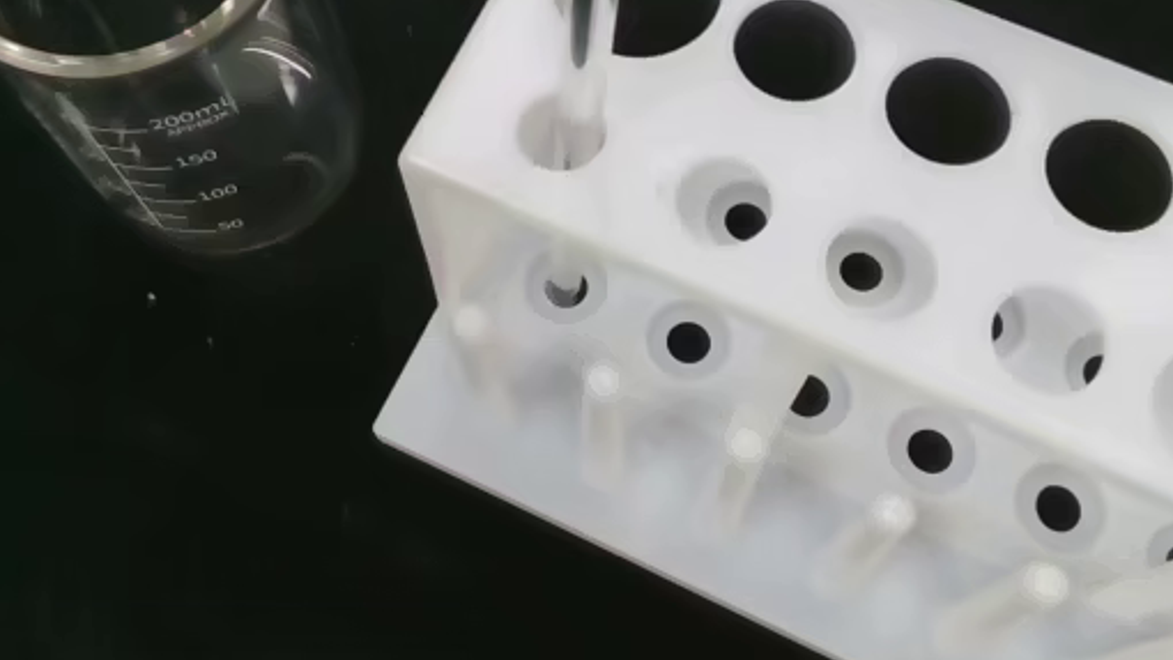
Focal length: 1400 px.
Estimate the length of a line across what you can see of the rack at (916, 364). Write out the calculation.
Physical size ≈ 13.2 cm
Edge pixels: (786, 636), (1023, 25)
Size in pixels = sqrt((1023 - 786)^2 + (636 - 25)^2) = 655 px
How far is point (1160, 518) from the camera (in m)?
0.295
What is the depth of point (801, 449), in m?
0.303
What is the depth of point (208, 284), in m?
0.324
